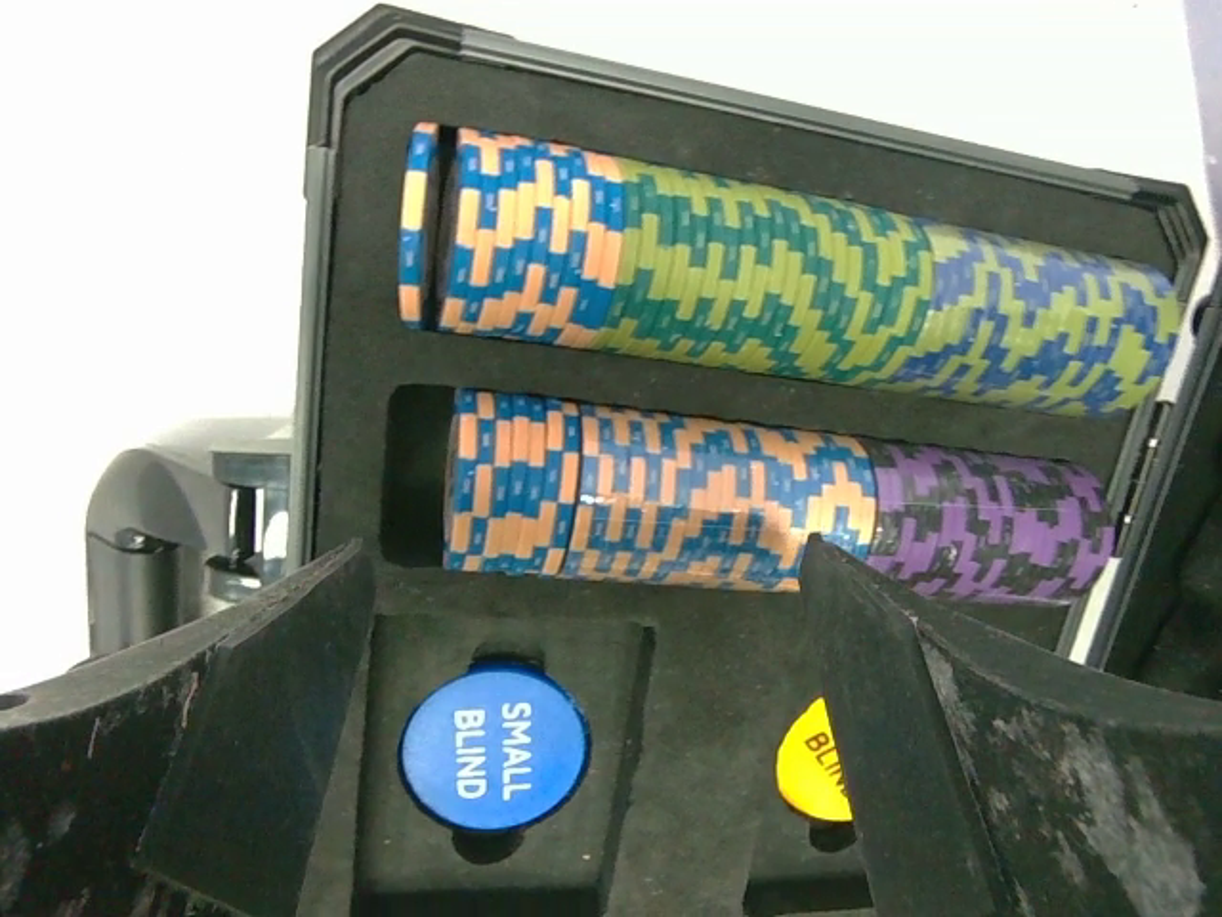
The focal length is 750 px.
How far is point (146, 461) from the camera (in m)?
0.175
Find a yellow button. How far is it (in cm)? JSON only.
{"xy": [820, 765], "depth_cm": 22.1}
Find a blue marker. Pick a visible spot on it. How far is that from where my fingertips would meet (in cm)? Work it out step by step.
Where the fingertips would meet: pixel (585, 561), depth: about 14.9 cm
Blue marker: pixel (493, 742), depth: about 19.7 cm
Forward = object depth - fingertip depth = 19.7 - 14.9 = 4.8 cm
Right of the fingertips: about -2.6 cm
Down from the fingertips: about 5.4 cm
Total distance = sqrt(forward^2 + right^2 + down^2) = sqrt(4.8^2 + (-2.6)^2 + 5.4^2) = 7.7 cm
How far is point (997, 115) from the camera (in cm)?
21.6
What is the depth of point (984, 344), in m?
0.160
